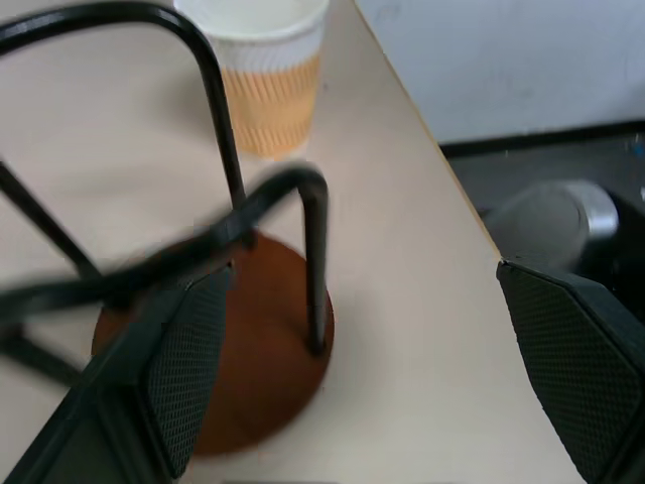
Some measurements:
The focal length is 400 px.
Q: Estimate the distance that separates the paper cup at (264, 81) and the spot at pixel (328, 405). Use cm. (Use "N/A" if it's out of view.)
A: 15.0
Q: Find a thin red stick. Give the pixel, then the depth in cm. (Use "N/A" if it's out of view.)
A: N/A
